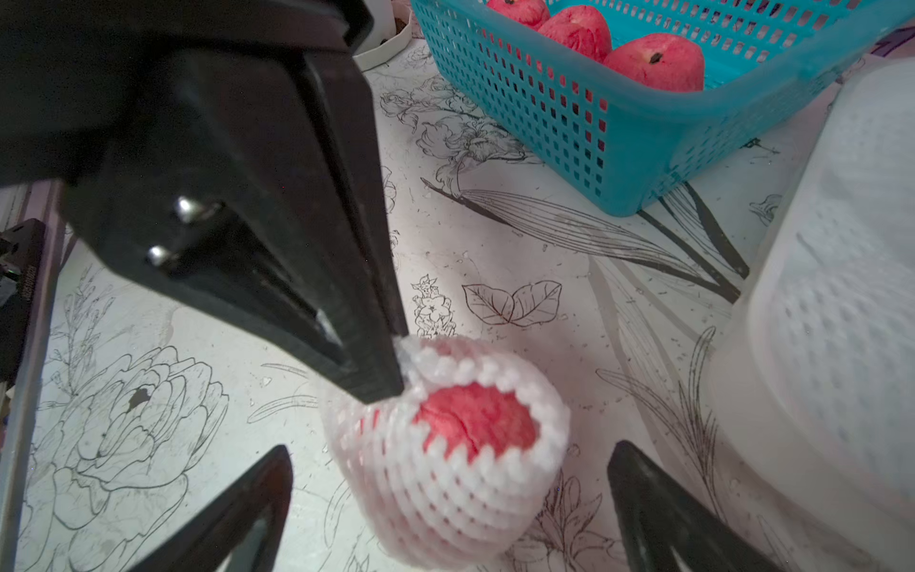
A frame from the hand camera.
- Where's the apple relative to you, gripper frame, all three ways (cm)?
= right by 0.6 / up by 2.0 / back by 0.3
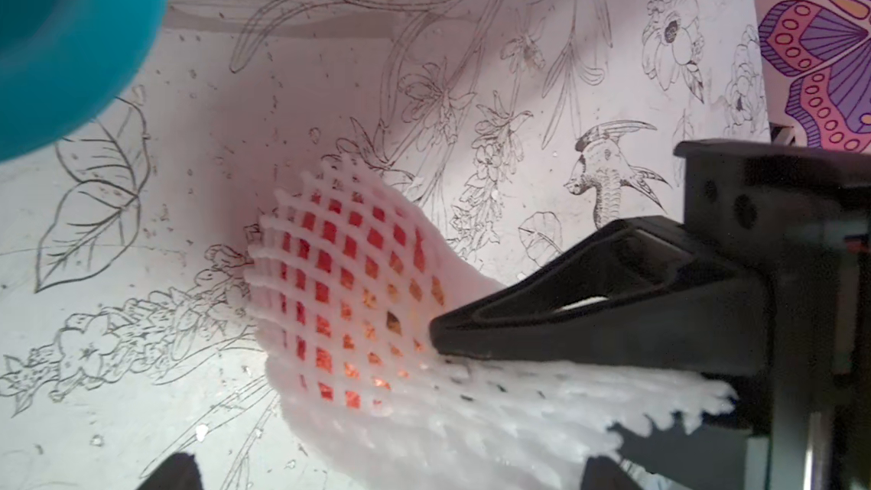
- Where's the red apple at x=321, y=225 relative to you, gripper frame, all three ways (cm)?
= left by 2.5 / up by 0.1 / forward by 8.9
